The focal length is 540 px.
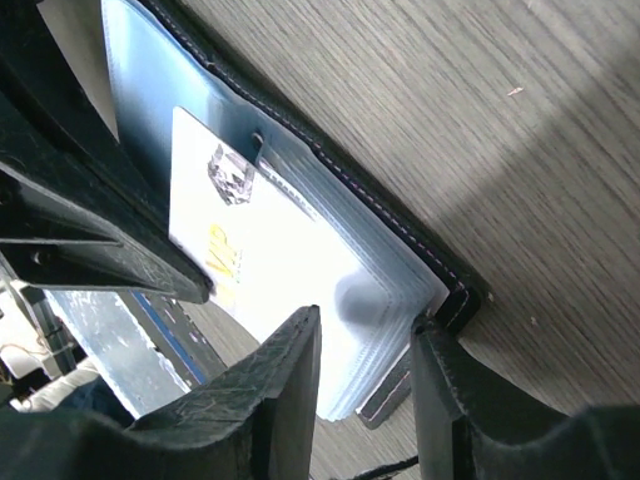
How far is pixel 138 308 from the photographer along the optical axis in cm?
40.8

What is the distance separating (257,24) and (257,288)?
8.2 centimetres

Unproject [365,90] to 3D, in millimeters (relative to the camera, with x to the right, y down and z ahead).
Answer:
(11, -34, 125)

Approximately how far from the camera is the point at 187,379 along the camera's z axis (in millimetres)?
400

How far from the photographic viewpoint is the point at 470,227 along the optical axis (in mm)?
120

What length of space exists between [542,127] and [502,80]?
1.1cm

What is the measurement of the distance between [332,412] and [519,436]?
0.493 ft

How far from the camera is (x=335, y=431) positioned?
24.9 cm

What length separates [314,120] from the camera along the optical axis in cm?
14.5

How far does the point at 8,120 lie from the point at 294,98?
101 mm

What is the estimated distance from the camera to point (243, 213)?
0.165m

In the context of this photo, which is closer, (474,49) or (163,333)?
(474,49)

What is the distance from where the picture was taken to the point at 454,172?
0.380 feet

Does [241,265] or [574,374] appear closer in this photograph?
[574,374]

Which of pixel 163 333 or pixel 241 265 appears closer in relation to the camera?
pixel 241 265

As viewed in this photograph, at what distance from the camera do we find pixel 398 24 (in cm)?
10.9

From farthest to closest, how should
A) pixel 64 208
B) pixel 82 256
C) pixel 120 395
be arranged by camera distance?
pixel 120 395, pixel 82 256, pixel 64 208

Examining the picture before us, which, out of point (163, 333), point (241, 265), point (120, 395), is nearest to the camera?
point (241, 265)

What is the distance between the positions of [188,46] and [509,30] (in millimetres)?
104

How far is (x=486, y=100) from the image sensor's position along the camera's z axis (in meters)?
0.101

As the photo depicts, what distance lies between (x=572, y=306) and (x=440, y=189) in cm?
3.8

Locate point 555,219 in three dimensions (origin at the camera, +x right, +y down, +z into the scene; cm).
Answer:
(4.6, -0.4, 10.2)

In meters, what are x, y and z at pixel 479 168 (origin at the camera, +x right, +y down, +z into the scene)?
(0.033, -0.015, 0.110)
